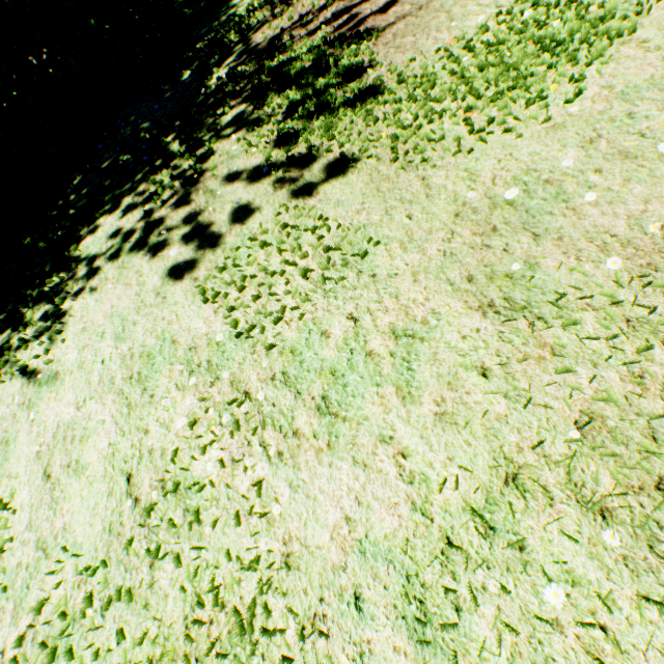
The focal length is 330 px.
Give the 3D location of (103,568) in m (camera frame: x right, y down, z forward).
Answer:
(-1.80, 1.85, 2.61)

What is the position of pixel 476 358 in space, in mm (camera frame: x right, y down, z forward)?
(989, 181, 2268)

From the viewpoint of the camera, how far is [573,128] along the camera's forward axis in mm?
2795

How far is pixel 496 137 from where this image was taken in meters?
3.10

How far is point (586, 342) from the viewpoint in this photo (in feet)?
6.72

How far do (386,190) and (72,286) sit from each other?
15.8 ft

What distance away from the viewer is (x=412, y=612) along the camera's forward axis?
6.05ft

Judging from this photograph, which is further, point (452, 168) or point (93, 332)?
point (93, 332)

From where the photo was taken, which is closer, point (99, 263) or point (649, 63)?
point (649, 63)

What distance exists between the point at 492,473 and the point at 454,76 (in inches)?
156

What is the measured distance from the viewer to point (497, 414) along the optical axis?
2068 millimetres

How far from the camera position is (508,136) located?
120 inches

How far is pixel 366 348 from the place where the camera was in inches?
102

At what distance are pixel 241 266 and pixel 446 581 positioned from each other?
3.25 m

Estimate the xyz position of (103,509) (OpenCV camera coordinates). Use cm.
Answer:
(-197, 154, 287)

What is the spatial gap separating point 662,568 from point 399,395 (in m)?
1.45

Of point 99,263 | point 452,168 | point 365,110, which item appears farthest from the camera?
point 99,263

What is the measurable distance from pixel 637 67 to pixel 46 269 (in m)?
8.30

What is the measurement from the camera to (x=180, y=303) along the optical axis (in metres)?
3.80

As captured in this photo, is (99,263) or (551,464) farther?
(99,263)

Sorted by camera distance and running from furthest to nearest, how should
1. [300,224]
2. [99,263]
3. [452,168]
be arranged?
[99,263] → [300,224] → [452,168]

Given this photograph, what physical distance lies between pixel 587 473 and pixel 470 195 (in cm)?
224

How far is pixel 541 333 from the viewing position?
2.19 m
